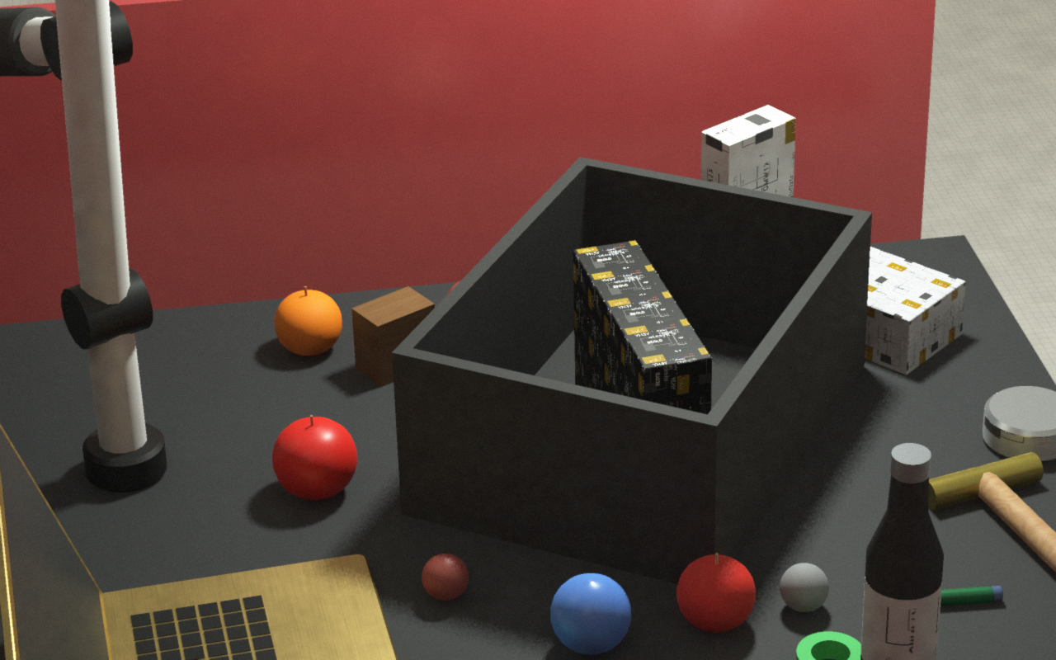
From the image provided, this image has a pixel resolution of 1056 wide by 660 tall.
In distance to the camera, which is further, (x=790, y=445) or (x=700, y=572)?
(x=790, y=445)

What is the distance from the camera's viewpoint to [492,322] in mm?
2401

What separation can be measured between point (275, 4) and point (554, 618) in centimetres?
86.0

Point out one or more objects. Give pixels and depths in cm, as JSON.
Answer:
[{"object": "hammer", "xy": [1001, 497], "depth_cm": 229.3}, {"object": "bottle", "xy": [903, 568], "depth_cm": 200.4}]

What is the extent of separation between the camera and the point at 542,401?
7.219ft

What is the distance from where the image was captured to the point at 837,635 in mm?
2136

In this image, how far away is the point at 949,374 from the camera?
2514 mm

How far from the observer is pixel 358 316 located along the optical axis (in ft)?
8.229

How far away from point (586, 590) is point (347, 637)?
0.674ft

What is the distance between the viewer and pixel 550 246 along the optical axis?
2.496 meters

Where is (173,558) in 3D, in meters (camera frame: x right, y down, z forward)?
(-0.310, 0.201, 2.282)

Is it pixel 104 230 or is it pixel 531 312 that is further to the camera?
pixel 531 312

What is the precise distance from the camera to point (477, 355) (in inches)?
93.89

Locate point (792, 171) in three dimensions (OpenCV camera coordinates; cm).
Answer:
(26.5, -15.9, 261.5)

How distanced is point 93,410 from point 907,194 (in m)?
0.978

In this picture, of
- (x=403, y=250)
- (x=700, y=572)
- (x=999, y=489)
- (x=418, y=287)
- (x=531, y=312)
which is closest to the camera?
(x=700, y=572)

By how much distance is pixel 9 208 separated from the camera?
2779 mm

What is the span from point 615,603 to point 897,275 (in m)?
0.593
